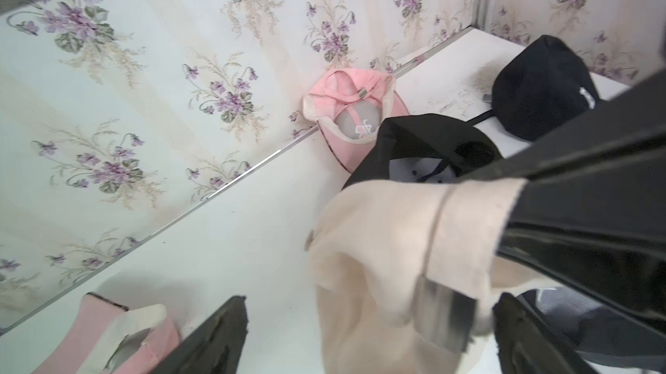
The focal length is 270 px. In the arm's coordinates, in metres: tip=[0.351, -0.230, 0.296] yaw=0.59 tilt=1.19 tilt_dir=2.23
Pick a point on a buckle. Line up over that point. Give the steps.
Buckle: pixel (444, 312)
Where the gripper would land: (372, 308)
Error right in the picture ≈ 0.025 m
Error up in the picture ≈ -0.004 m
Picture right, in the arm's axes = (cos(yaw), sin(yaw)) = (cos(0.59), sin(0.59)) = (0.831, 0.556)
Picture up, in the arm's axes = (-sin(yaw), cos(yaw)) = (-0.556, 0.831)
Move = error right · picture right + error up · picture up = 0.025 · (0.831, 0.556) + (-0.004) · (-0.556, 0.831) = (0.023, 0.011) m
Target = tip + move = (0.351, -0.230) + (0.023, 0.011) = (0.374, -0.219) m
Distance to move = √(0.023² + 0.011²) = 0.025 m
Lined up to begin with (within 0.02 m)? 0.025 ≥ 0.02, so no
